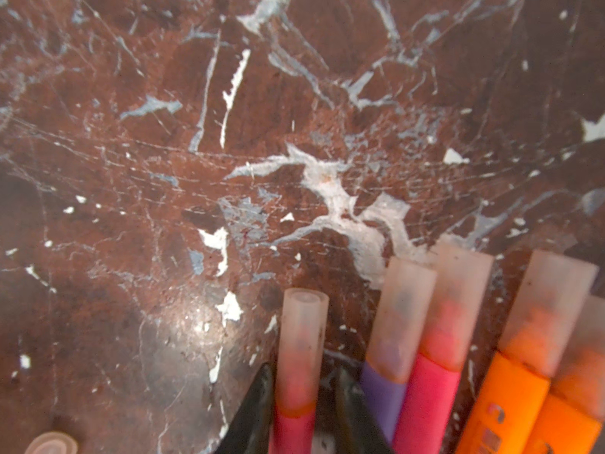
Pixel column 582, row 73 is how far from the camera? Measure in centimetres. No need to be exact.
Around 9 cm
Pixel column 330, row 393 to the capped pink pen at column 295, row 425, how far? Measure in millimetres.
Around 18 mm
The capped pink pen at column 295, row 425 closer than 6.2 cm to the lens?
No
